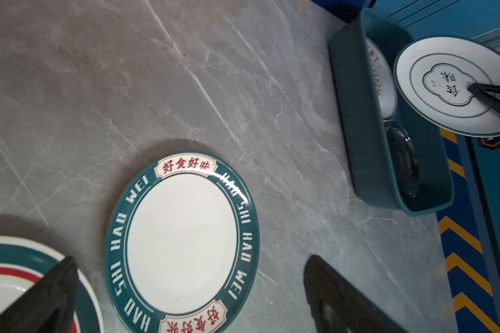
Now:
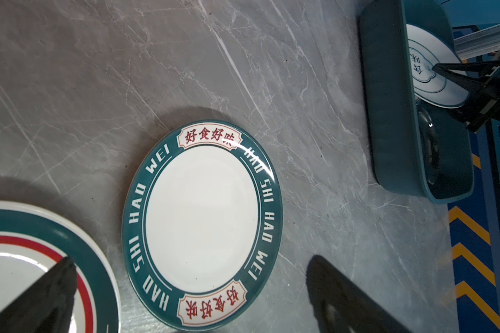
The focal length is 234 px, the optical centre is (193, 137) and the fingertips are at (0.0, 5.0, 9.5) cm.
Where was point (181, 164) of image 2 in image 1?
[160, 192]
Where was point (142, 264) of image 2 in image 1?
[123, 288]
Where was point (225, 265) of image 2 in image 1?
[205, 285]
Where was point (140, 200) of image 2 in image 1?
[121, 228]
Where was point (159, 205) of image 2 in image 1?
[140, 232]
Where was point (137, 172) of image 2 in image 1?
[118, 202]
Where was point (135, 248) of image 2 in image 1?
[117, 273]
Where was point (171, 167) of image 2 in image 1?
[150, 196]
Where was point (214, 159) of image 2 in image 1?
[191, 185]
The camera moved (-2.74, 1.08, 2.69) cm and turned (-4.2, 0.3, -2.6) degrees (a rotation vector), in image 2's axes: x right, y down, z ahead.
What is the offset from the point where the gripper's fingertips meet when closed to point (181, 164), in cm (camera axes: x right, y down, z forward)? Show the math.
In image 1: (160, 192)
Lens distortion: small
With the camera's turn undone = (160, 192) rotated by (4.2, -0.3, 2.6) degrees = (157, 173)
Disparity in x = 157 - 181 = -24 px
Pixels from centre = 157 - 193 = -36 px
Depth = (focal length * move right - pixels from centre * move ahead) / disparity = (234 * (-2.74) - (-36) * 2.69) / (-24) = (-641.16 - (-96.84)) / (-24) = -544.32 / (-24) = 22.7 cm
Right of the camera = (x - centre x) * depth / focal length = (181 - 193) * 22.7 / 234 = -1.2 cm
Down from the camera = (y - centre y) * depth / focal length = (164 - 137) * 22.7 / 234 = 2.6 cm
From the fingertips = (right, down, depth) - fingertips = (-1.2, 2.6, 22.7) - (0.0, 5.0, 9.5) = (-1.2, -2.4, 13.2) cm
Is that point where the fingertips would close? no
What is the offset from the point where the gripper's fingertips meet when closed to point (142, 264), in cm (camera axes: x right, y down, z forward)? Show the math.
In image 1: (123, 288)
Lens distortion: small
With the camera's turn undone = (123, 288) rotated by (4.2, -0.3, 2.6) degrees = (119, 262)
Disparity in x = 119 - 142 = -23 px
Pixels from centre = 119 - 193 = -74 px
Depth = (focal length * move right - pixels from centre * move ahead) / disparity = (234 * (-2.74) - (-74) * 2.69) / (-23) = (-641.16 - (-199.06)) / (-23) = -442.1 / (-23) = 19.2 cm
Right of the camera ≈ -4.2 cm
Down from the camera ≈ 9.8 cm
From the fingertips = (right, down, depth) - fingertips = (-4.2, 9.8, 19.2) - (0.0, 5.0, 9.5) = (-4.2, 4.8, 9.7) cm
Is that point where the fingertips would close? no
